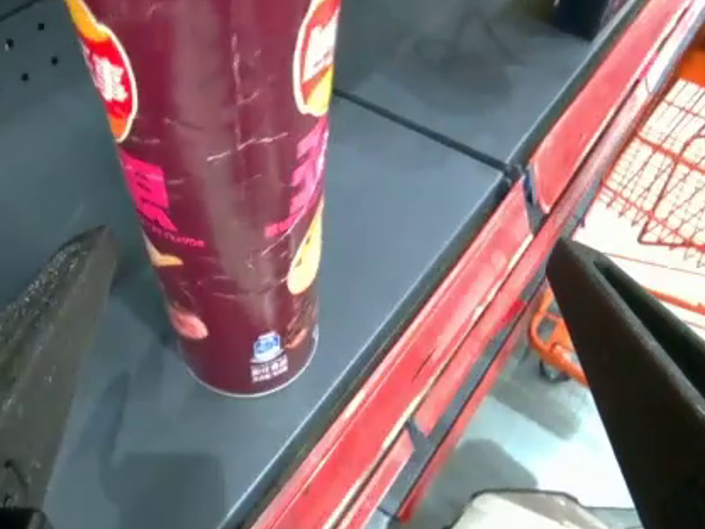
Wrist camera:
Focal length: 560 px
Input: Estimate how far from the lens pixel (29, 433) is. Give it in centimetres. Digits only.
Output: 8.1
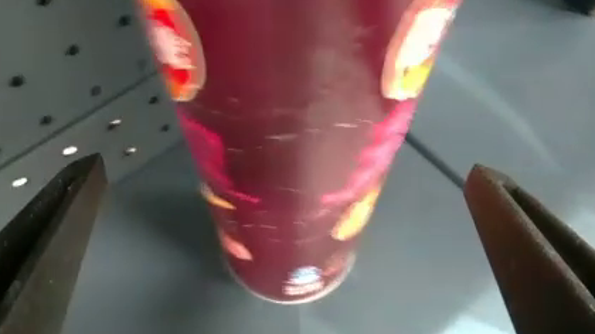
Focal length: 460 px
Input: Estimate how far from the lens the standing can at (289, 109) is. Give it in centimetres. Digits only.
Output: 9.8
